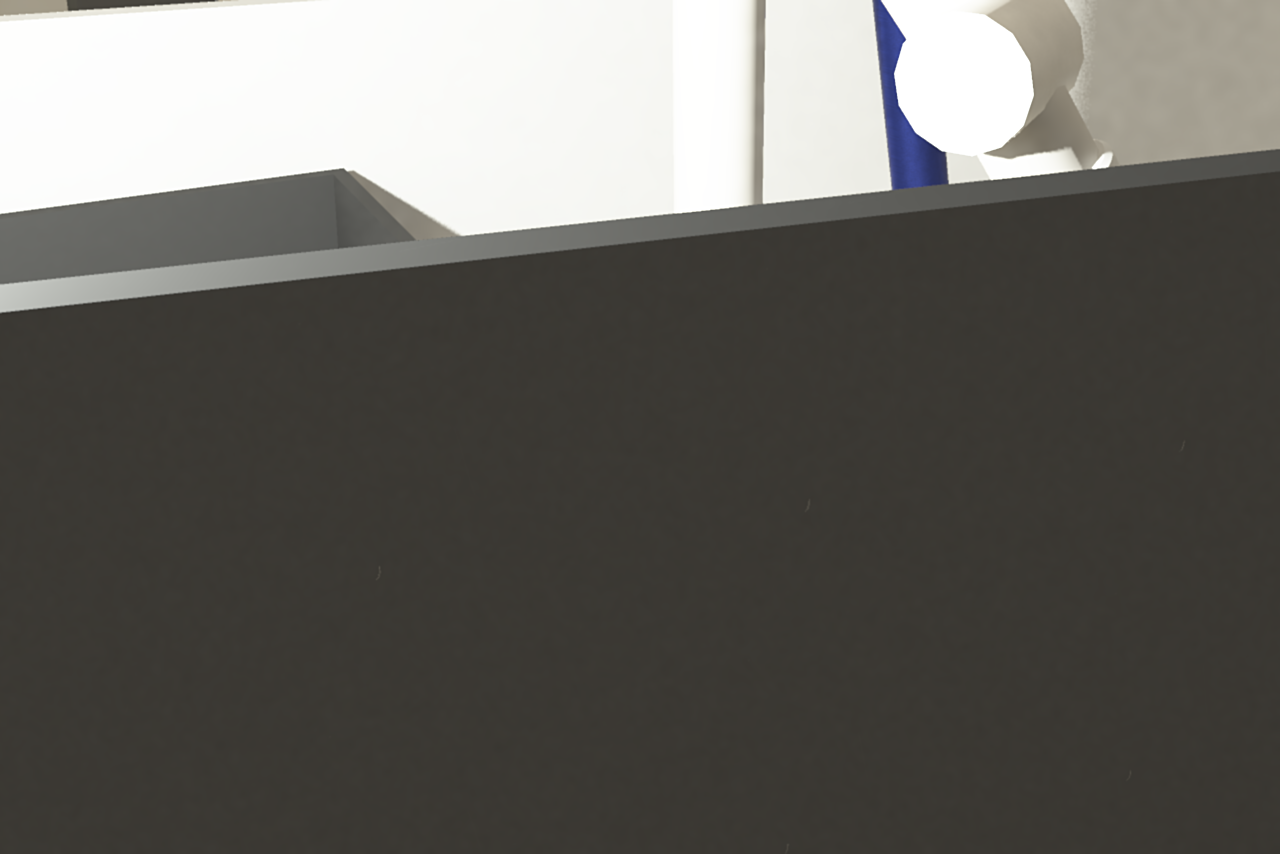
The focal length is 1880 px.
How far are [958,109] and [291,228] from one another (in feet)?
2.516

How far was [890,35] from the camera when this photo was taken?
123.9cm

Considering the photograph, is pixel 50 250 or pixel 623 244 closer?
pixel 623 244

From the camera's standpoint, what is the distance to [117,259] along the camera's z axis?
1.510 meters

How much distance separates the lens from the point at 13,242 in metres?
1.468

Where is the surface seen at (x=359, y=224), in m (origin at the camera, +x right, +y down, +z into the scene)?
(-0.227, -0.164, 1.516)

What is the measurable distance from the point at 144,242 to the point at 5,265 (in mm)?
109

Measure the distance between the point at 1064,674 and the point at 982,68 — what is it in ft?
1.188

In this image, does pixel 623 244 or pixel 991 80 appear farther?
pixel 991 80

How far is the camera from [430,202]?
64.68 inches

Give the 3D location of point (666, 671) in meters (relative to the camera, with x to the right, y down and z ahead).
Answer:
(0.009, 0.082, 0.625)

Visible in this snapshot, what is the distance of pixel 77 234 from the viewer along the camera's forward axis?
58.57 inches

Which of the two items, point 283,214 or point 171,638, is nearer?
point 171,638

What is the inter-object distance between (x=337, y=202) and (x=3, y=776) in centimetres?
104.7

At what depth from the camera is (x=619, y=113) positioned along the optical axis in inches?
65.52

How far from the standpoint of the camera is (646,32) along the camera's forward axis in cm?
163.9

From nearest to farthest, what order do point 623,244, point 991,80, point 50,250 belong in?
point 623,244 → point 991,80 → point 50,250

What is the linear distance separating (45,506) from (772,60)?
4.094 ft

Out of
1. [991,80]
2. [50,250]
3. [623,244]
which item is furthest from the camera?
[50,250]

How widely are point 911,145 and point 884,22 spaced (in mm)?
89

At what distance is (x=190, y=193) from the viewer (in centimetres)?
151.4

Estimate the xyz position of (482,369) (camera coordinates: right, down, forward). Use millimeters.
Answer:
(-47, -17, 554)

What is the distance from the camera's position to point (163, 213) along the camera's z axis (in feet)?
4.957
